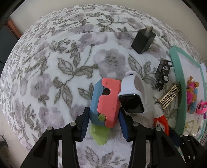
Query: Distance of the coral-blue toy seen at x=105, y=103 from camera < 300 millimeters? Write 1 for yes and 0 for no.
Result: 1
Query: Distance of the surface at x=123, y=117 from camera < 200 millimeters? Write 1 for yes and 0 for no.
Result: 1
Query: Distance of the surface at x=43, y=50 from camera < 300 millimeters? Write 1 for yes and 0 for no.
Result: 1
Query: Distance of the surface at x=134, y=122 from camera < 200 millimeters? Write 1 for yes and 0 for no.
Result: 1
